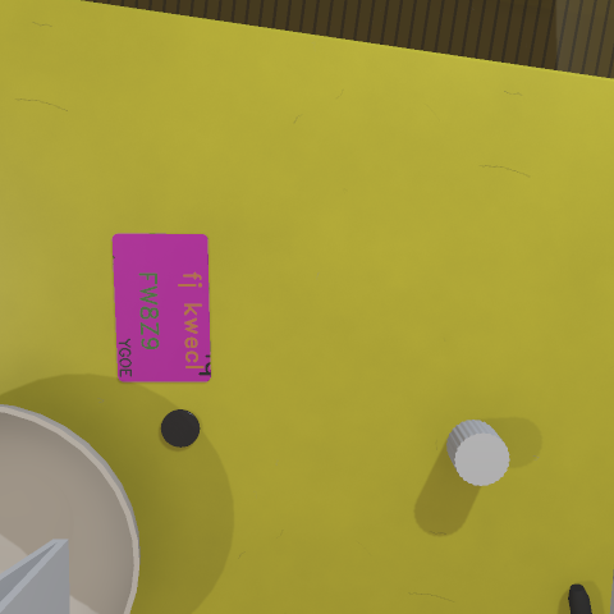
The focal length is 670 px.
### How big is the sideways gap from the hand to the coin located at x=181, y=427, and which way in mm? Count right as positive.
-96

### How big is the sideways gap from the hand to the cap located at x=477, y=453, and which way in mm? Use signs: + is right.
+74

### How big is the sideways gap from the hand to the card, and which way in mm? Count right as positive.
-105

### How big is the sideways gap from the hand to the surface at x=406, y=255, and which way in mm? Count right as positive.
+35

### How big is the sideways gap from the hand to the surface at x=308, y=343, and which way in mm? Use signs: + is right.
-21

